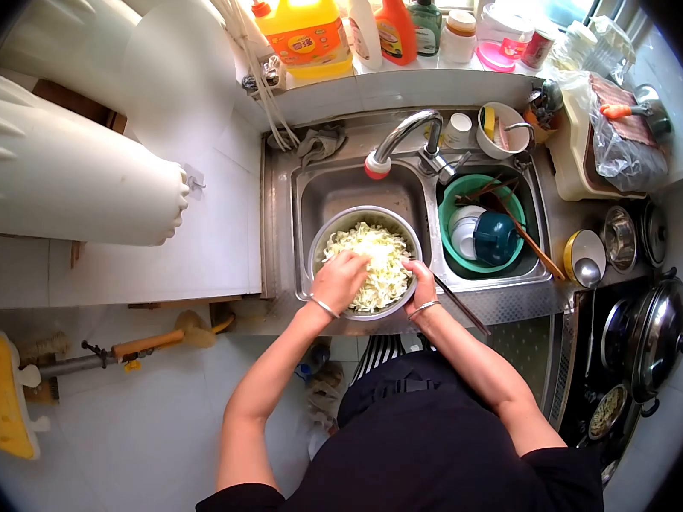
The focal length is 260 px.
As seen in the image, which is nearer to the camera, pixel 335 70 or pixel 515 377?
pixel 515 377

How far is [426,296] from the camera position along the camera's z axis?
40.9cm

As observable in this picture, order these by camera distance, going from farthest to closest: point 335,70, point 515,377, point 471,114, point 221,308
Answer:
point 221,308 → point 471,114 → point 335,70 → point 515,377

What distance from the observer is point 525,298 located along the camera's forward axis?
1.770 ft

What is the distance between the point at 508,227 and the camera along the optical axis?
0.579m

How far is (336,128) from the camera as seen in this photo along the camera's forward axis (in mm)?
638

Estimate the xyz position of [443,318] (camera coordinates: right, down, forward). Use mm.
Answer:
(165, 100, 394)

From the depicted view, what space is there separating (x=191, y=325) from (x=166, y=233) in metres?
0.338

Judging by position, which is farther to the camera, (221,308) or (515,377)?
(221,308)

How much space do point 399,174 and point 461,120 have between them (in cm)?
25.9

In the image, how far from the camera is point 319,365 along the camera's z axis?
3.855 feet

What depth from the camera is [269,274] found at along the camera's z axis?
65.3cm

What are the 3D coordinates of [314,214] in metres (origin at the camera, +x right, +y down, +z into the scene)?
(-0.084, -0.133, 0.827)

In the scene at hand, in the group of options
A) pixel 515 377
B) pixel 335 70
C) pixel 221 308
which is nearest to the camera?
pixel 515 377

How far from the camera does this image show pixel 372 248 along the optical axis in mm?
469

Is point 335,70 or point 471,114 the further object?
point 471,114

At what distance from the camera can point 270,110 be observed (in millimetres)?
518

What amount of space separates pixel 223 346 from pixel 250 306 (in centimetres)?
15.3

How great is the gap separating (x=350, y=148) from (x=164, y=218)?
60.4cm

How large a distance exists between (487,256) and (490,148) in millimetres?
281

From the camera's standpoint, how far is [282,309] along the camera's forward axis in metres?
0.672

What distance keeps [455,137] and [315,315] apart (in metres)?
0.530

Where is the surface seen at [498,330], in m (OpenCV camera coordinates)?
(0.721, 0.333, 1.006)
